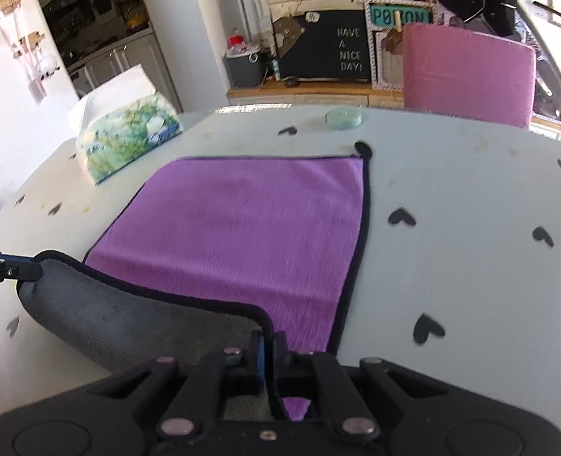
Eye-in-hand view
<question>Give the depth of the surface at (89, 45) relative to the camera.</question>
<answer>235.4 cm</answer>
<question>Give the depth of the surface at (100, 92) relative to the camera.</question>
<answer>42.7 cm</answer>
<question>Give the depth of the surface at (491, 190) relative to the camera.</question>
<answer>28.7 cm</answer>
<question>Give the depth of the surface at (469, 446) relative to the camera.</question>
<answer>4.0 cm</answer>
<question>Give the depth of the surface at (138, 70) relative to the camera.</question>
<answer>45.6 cm</answer>
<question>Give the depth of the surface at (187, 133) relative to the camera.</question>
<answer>50.1 cm</answer>
